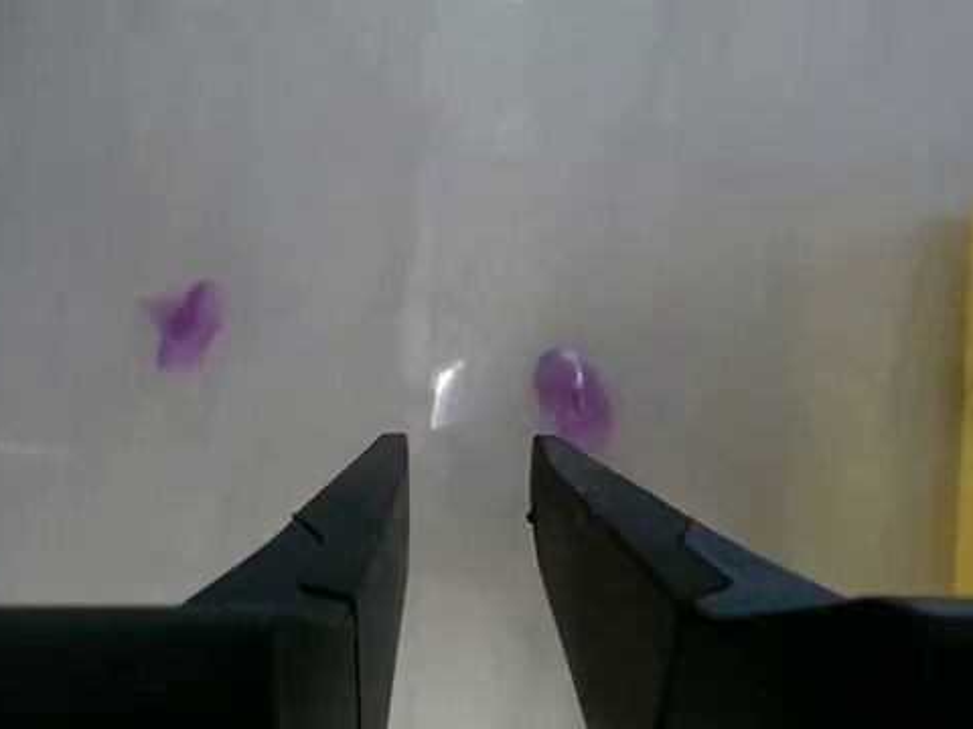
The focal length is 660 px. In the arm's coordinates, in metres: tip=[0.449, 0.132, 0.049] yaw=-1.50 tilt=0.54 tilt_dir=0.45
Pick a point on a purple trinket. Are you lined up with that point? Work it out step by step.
Purple trinket: at (574, 395)
Where the gripper would land: (507, 465)
Gap right in the image ≈ 0.015 m
Gap up in the image ≈ 0.016 m
Image right, in the arm's axes = (cos(yaw), sin(yaw)) = (cos(-1.50), sin(-1.50)) = (0.071, -0.997)
Image up, in the arm's axes = (-sin(yaw), cos(yaw)) = (0.997, 0.071)
Move = gap right × image right + gap up × image up = 0.015 × (0.071, -0.997) + 0.016 × (0.997, 0.071) = (0.017, -0.014) m
Target = tip + move = (0.449, 0.132) + (0.017, -0.014) = (0.466, 0.118) m
Distance to move = √(0.017² + (-0.014)²) = 0.022 m
Lined up (within 0.02 m)? 0.022 ≥ 0.02, so no
